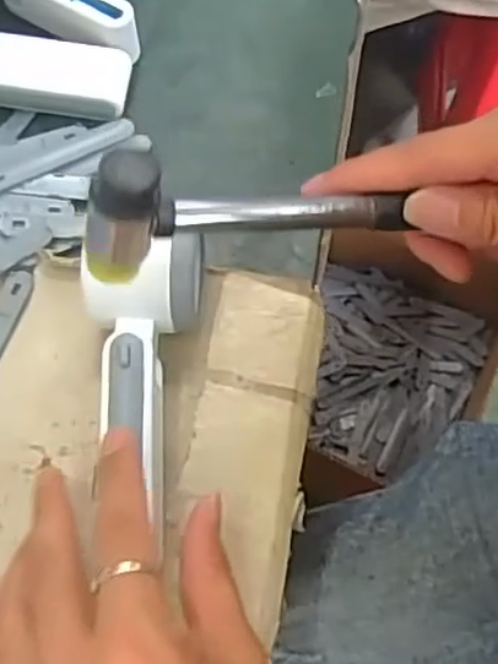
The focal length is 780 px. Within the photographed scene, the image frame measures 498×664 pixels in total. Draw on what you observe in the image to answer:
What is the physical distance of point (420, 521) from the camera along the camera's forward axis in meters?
0.458

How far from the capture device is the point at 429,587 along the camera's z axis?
0.443m

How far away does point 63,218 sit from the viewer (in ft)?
1.386

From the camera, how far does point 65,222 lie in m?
0.422

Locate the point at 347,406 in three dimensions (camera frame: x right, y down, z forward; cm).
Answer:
(12.9, 9.4, 107.5)

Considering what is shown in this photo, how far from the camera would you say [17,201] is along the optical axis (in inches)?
16.68

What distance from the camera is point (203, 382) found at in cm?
38.9

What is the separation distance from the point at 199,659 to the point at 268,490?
109 millimetres

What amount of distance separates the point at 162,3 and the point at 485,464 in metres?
0.349

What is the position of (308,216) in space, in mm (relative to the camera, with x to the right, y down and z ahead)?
(22, -45, 300)

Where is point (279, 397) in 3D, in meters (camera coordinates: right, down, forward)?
(0.014, 0.030, 0.387)

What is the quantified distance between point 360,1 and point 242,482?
0.317 metres

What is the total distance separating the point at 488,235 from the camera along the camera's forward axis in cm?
29.7

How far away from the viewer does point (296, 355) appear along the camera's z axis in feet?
1.298

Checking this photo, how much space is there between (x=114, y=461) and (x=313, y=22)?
0.318m

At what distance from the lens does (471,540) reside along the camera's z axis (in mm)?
450

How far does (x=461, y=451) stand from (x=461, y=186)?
0.217 metres

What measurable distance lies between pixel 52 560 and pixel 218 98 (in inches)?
11.17
